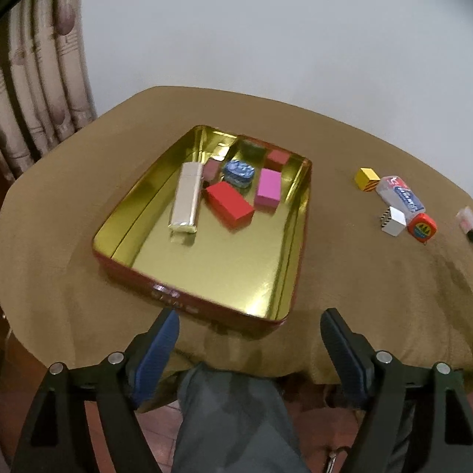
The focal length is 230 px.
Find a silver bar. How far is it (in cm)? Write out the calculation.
Location: (187, 198)
Edges: (175, 196), (200, 199)
Size in pixels = sqrt((200 - 175)**2 + (199 - 196)**2) = 25 px
Actual size ~ 2.8 cm
Depth = focal length * actual size / size in pixels = 230 * 2.8 / 25 = 25.8 cm
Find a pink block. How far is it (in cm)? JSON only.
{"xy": [267, 186], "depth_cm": 28.1}
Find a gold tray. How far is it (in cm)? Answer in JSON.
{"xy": [214, 266], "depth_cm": 23.3}
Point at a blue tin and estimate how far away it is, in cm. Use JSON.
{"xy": [238, 171], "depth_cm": 27.7}
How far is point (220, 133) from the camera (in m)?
0.285
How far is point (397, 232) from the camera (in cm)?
29.4
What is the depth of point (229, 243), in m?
0.251
